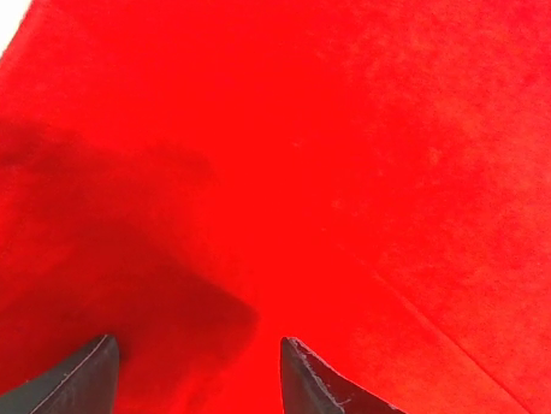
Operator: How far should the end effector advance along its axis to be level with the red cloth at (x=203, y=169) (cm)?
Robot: 4 cm
